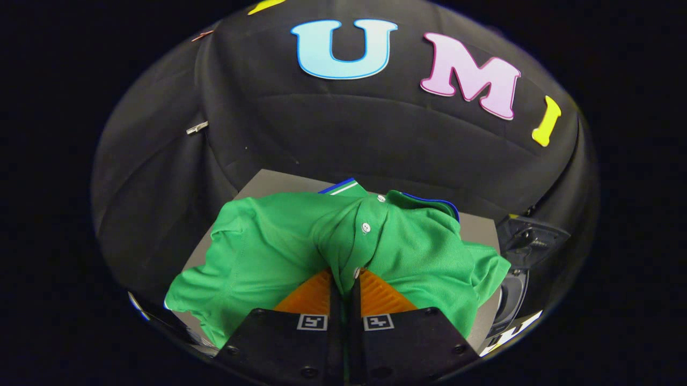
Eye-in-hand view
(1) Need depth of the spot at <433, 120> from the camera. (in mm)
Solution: 510
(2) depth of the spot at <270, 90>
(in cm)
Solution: 49
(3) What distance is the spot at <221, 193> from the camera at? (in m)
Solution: 0.80
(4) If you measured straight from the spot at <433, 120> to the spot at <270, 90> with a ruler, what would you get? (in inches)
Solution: 25
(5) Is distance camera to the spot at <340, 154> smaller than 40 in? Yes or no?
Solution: yes
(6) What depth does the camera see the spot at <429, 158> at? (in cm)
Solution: 64
